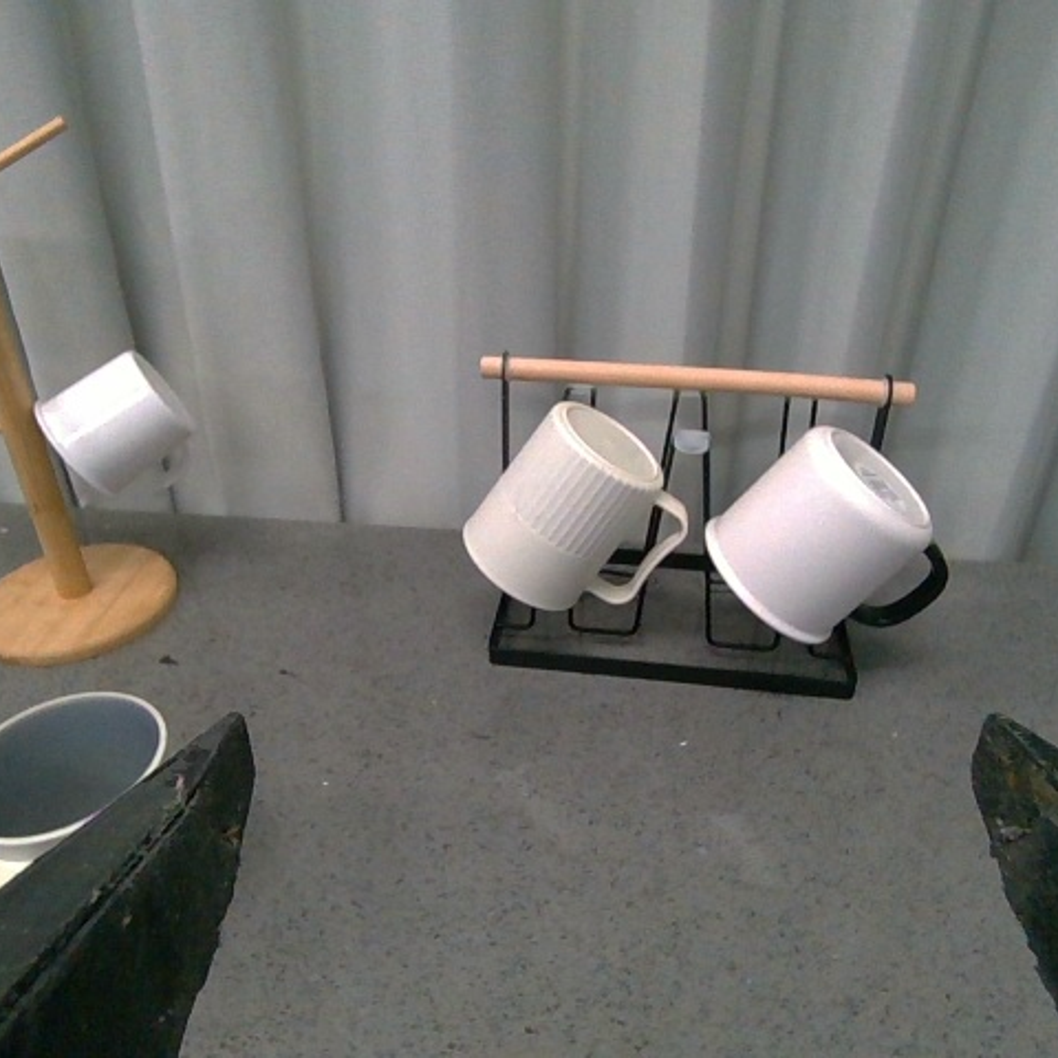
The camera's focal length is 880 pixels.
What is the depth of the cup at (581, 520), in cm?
50.2
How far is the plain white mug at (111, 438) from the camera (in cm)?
51.8
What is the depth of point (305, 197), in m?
0.592
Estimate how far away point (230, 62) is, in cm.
52.6
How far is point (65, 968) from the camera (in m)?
0.065
